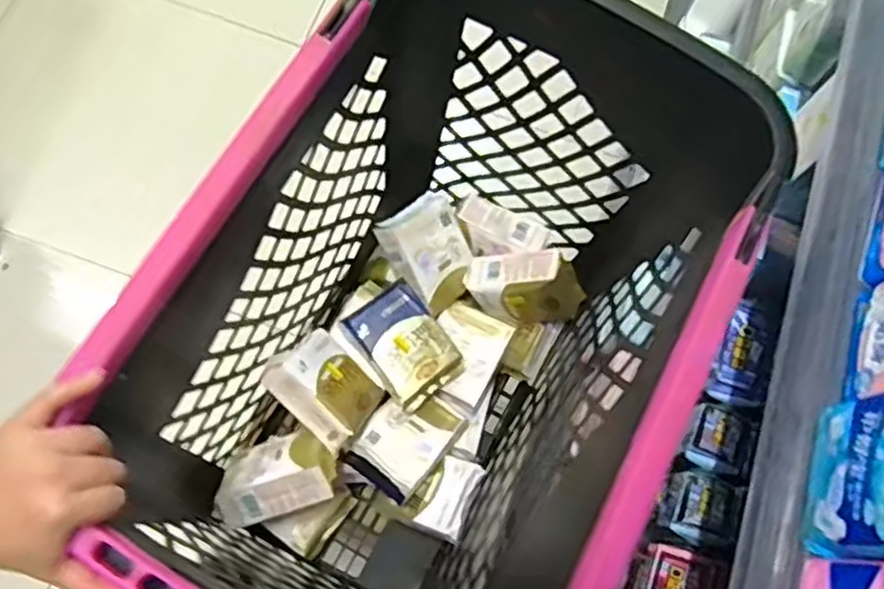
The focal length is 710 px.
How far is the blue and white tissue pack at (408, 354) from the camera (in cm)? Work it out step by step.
Edge pixels: (371, 299), (439, 389)
Physical size ≈ 12.9 cm
Size in the image = sqrt((439 - 371)^2 + (389 - 299)^2) = 113 px
Distance from the camera = focal length * physical size / size in the image = 710 * 12.9 / 113 = 81.1 cm
